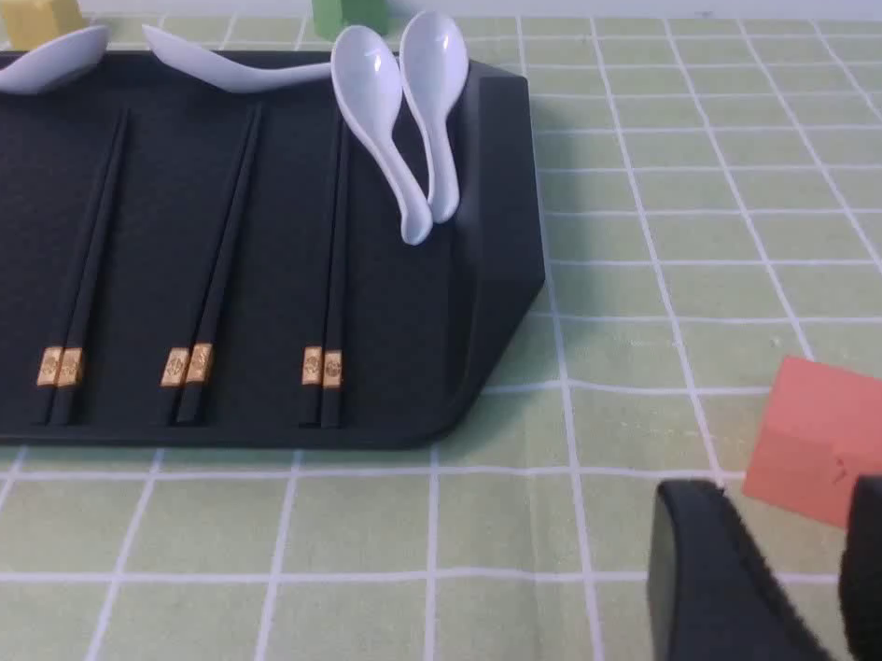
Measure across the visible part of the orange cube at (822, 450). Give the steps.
Physical span ≈ 5.1 cm
Edges: (802, 515), (848, 369)
Apparent span = √((848 − 802)² + (515 − 369)²) = 153 px
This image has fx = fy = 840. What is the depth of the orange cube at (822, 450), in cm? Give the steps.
Depth = focal length × physical span ÷ apparent span = 840 × 5.1 ÷ 153 = 28.0 cm
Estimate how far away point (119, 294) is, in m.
0.37
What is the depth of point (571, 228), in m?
0.41
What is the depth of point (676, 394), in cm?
32.7
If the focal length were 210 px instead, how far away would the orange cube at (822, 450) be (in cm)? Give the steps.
Depth = focal length × physical span ÷ apparent span = 210 × 5.1 ÷ 153 = 7.0 cm
